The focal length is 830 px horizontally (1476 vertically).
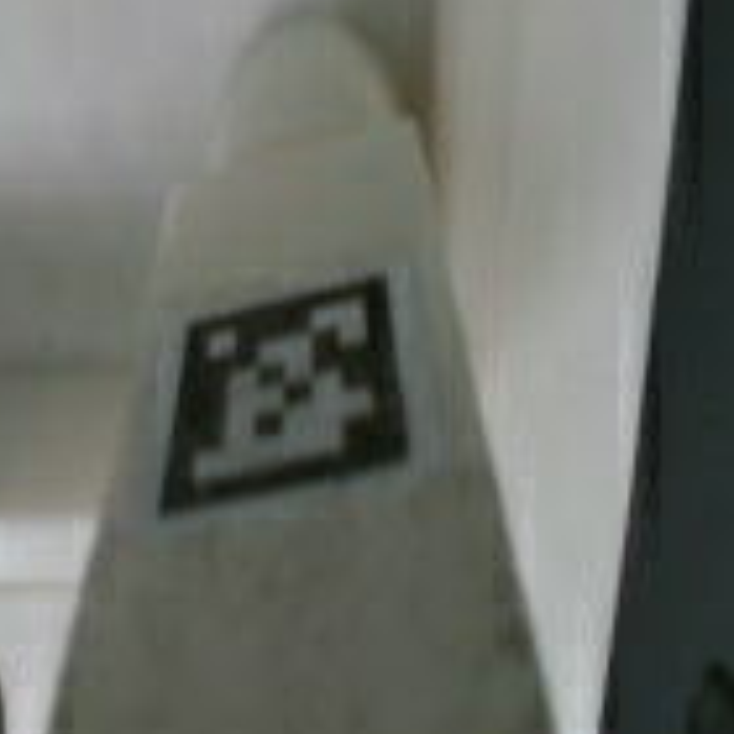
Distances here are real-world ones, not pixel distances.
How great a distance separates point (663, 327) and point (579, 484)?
0.121 feet

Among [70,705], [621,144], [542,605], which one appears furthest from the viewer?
[542,605]

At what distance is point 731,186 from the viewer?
0.143 meters

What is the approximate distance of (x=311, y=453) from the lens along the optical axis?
0.068 meters

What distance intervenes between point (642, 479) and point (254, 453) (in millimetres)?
107

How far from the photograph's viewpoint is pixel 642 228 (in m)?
0.111

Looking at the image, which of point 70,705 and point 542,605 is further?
point 542,605

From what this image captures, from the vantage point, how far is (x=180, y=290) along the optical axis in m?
0.089

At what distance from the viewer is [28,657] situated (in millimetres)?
125

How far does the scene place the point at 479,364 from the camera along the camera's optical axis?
11.6 centimetres

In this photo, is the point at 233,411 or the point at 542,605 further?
the point at 542,605

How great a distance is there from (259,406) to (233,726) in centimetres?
2.2

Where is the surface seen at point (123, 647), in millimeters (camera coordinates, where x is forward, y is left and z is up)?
(61, 18, -12)

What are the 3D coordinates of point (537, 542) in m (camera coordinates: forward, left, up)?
(0.125, -0.025, -0.014)

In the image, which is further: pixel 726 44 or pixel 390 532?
pixel 726 44

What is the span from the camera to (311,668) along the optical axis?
55mm

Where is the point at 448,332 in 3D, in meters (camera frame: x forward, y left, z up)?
(0.074, -0.007, 0.002)

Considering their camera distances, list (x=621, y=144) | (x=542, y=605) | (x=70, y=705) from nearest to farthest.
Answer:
(x=70, y=705), (x=621, y=144), (x=542, y=605)

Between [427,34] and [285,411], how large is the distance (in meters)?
0.065

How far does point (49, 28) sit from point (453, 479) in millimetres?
89

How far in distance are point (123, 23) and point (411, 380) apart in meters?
0.074

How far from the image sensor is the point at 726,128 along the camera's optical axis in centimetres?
14.0

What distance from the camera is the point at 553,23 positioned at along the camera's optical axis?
0.337 ft
